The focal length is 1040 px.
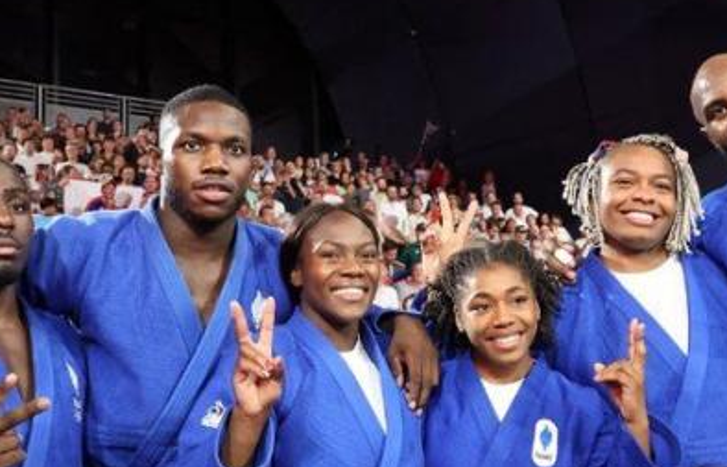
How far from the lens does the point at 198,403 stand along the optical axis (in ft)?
7.45

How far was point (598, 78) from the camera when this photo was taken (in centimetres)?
1414

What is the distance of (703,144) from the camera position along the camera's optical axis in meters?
13.4

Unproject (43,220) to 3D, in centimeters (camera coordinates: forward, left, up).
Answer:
(259, 78, 3)

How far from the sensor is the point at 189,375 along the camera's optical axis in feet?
7.48

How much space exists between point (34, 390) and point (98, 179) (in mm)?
7899

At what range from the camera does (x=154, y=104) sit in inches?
622

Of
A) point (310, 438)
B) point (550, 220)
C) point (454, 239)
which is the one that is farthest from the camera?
point (550, 220)

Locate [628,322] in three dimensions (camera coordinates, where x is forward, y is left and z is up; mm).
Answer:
(2464, -638, -214)

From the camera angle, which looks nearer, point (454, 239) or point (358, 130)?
point (454, 239)

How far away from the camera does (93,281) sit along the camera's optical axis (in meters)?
2.38

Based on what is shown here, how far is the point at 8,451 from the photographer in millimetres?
1844

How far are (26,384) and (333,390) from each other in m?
0.63

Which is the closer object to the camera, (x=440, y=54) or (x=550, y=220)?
(x=550, y=220)

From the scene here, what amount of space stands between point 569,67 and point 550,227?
9.69 ft

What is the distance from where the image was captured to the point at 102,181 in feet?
31.6

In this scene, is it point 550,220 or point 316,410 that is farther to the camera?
point 550,220

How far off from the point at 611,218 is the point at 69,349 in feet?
4.27

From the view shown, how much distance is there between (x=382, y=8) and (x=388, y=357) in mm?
13794

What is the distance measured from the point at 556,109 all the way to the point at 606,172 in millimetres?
12413

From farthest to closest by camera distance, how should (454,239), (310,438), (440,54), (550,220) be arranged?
(440,54)
(550,220)
(454,239)
(310,438)

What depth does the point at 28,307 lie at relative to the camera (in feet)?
7.50

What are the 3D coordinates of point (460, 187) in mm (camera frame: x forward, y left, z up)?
(15409, -1451, 690)
